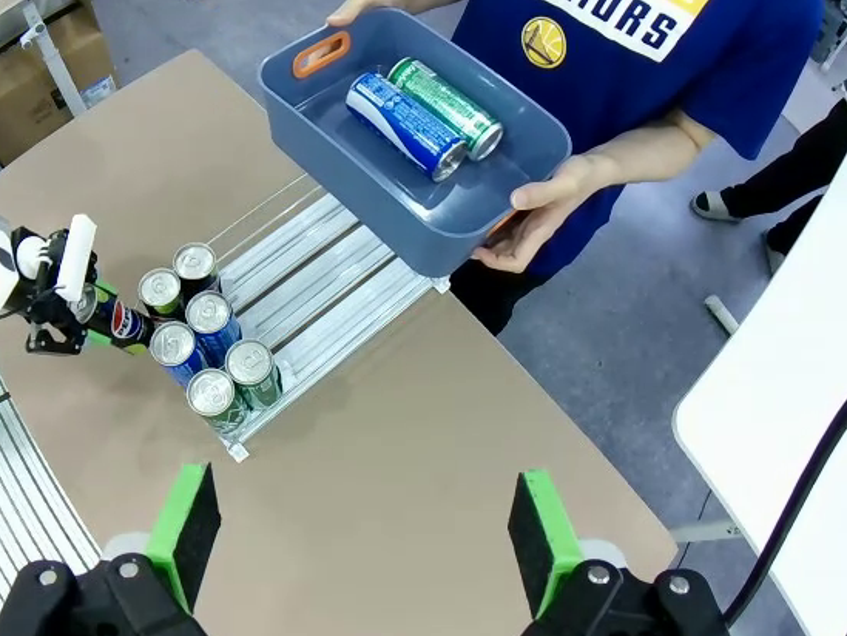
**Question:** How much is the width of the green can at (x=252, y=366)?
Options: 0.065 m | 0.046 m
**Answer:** 0.046 m

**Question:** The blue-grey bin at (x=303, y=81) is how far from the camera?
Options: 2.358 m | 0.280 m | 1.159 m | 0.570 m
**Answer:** 0.570 m

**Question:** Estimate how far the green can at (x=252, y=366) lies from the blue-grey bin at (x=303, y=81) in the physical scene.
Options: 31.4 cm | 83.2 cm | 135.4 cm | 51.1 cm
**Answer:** 31.4 cm

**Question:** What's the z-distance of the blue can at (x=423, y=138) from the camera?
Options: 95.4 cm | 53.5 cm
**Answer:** 53.5 cm

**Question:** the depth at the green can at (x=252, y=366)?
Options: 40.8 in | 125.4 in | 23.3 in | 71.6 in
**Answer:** 23.3 in

